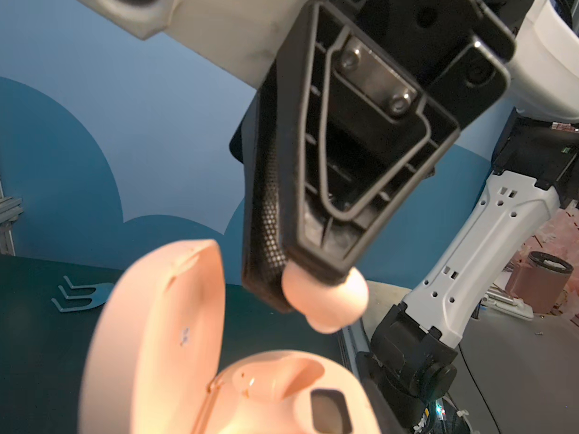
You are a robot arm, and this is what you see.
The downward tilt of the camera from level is 21 deg.
